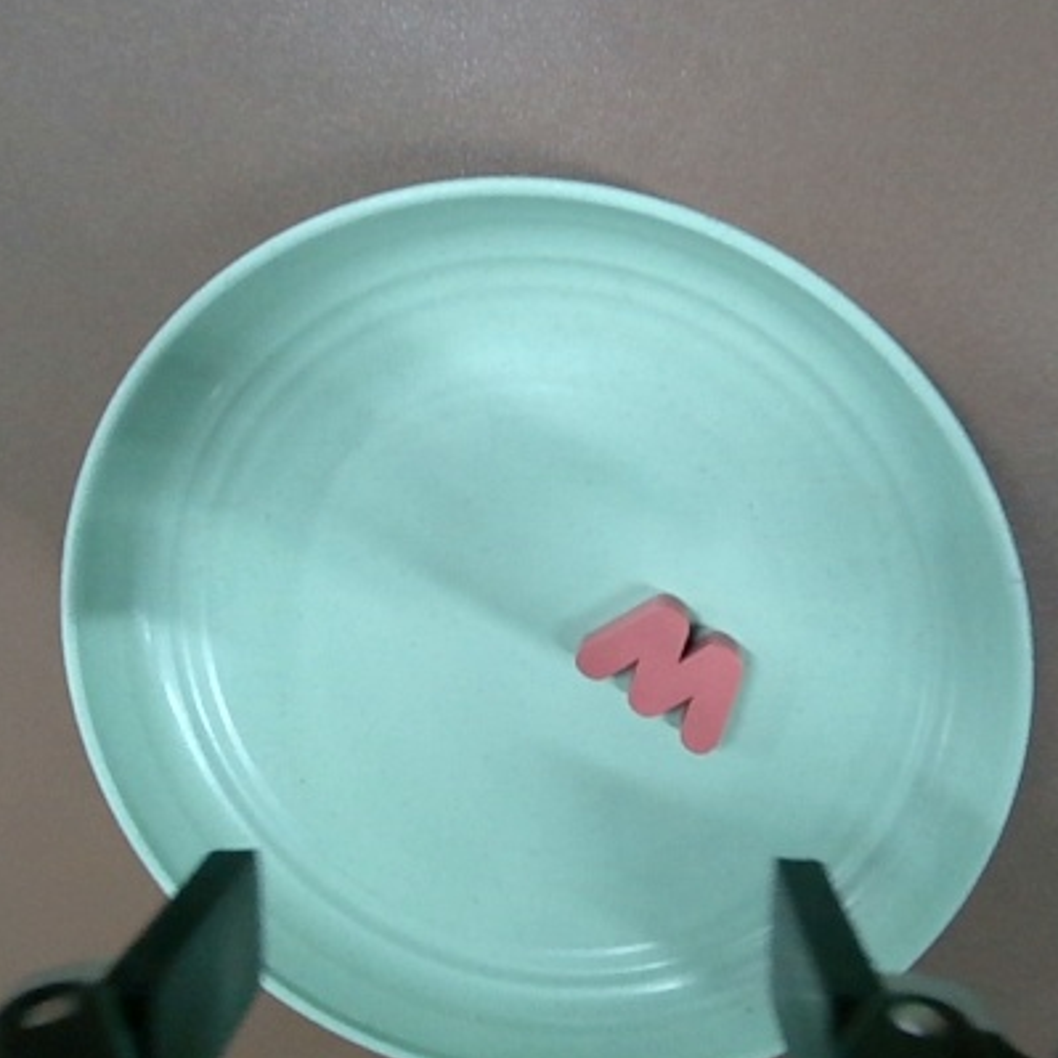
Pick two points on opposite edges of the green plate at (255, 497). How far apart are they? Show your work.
Actual size ≈ 19.6 cm
Opposite edges: (197, 291), (896, 972)
Size in pixels = √((896 - 197)² + (972 - 291)²) = 976 px
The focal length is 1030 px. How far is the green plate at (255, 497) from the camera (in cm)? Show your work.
Depth = focal length · actual size / size in pixels = 1030 · 19.6 / 976 = 20.7 cm
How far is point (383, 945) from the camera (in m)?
0.249
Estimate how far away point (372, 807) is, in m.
0.246
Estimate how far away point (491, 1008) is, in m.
0.245
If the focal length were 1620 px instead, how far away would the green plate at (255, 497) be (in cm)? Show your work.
Depth = focal length · actual size / size in pixels = 1620 · 19.6 / 976 = 32.5 cm
